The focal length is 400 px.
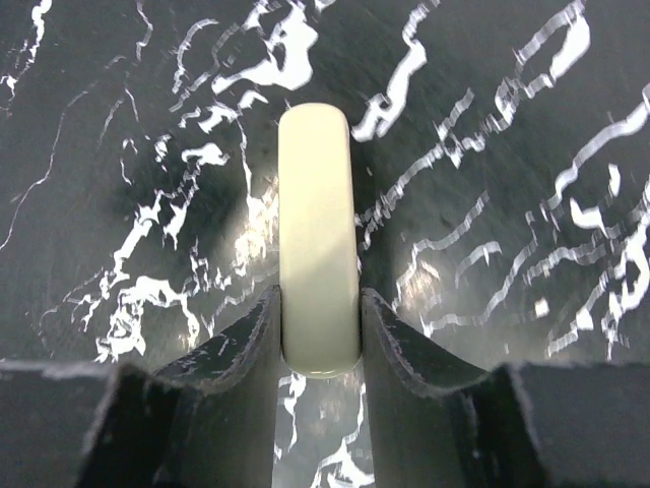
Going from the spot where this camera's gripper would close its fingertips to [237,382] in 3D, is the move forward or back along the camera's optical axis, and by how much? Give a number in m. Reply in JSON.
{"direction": "back", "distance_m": 0.082}

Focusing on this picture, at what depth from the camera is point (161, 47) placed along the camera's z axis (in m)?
0.20

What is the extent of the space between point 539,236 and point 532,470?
0.598ft

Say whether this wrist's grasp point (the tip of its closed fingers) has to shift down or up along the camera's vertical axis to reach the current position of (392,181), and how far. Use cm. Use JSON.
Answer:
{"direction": "up", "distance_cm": 5.2}

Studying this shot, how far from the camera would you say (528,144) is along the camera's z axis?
0.608 ft

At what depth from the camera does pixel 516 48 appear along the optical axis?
181mm

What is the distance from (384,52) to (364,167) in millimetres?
54

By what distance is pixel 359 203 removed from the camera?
0.643ft

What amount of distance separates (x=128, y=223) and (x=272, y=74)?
107 millimetres

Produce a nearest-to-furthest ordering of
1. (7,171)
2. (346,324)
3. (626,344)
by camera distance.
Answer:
(346,324), (626,344), (7,171)

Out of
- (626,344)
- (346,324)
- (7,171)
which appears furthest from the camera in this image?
(7,171)

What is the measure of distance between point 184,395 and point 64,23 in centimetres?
23.7

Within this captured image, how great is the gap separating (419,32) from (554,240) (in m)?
0.12

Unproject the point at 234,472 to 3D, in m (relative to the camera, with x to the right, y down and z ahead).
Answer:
(-0.016, 0.037, 0.065)

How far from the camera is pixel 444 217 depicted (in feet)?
0.63

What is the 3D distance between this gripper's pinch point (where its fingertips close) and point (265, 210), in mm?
71

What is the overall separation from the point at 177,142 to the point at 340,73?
8.9cm

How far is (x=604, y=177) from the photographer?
0.18 metres

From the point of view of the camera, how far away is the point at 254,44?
0.632 ft

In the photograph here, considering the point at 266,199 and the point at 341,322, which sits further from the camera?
the point at 266,199

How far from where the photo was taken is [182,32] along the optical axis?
0.641 ft

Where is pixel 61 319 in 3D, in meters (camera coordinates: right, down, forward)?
(-0.149, 0.040, 0.219)

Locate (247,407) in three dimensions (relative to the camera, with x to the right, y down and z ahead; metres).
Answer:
(-0.013, 0.024, 0.061)

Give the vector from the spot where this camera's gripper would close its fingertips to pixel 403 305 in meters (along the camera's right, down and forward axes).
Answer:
(0.039, 0.009, 0.050)

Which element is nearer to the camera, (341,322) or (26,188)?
(341,322)

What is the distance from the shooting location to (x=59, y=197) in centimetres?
21.1

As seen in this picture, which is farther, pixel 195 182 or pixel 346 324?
pixel 195 182
